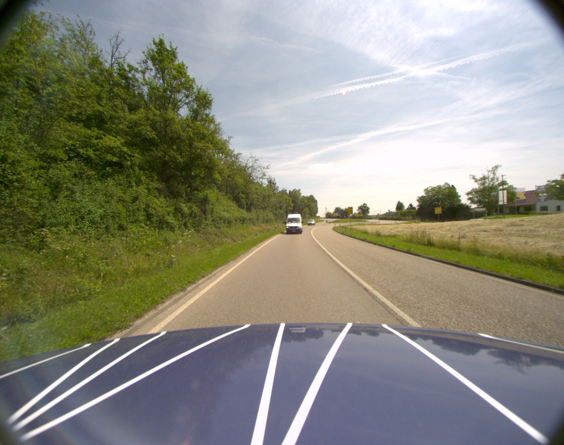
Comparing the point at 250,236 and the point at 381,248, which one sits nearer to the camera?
the point at 381,248

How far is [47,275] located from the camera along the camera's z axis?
4.53 metres

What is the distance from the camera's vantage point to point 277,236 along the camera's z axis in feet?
74.7

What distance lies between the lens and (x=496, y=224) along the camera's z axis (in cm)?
1401

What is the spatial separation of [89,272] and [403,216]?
84.3m

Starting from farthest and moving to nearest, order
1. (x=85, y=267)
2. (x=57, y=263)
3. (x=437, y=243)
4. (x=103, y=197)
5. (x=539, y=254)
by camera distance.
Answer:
(x=437, y=243) > (x=103, y=197) > (x=539, y=254) > (x=85, y=267) > (x=57, y=263)

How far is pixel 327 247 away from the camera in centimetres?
1268

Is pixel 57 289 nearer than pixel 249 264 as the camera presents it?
Yes

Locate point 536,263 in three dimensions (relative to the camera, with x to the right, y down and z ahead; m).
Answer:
(8.07, 1.24, 6.32)

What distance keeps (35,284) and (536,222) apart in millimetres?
22244

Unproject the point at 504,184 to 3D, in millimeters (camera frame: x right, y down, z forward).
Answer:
(57185, -10390, 51218)

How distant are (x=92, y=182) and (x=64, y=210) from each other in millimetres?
2189

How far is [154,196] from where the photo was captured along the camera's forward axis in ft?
33.3

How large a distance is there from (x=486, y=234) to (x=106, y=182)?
2068cm

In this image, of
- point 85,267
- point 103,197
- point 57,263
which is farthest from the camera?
point 103,197

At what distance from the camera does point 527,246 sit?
27.1ft

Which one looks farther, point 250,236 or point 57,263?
point 250,236

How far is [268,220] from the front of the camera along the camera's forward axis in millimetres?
36516

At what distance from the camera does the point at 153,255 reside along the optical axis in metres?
7.93

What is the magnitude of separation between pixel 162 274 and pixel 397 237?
55.5 feet

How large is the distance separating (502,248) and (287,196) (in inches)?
2035

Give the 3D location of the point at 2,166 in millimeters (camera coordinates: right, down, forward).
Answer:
(-6682, -1392, 4709)

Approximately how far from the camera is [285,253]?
1068 cm
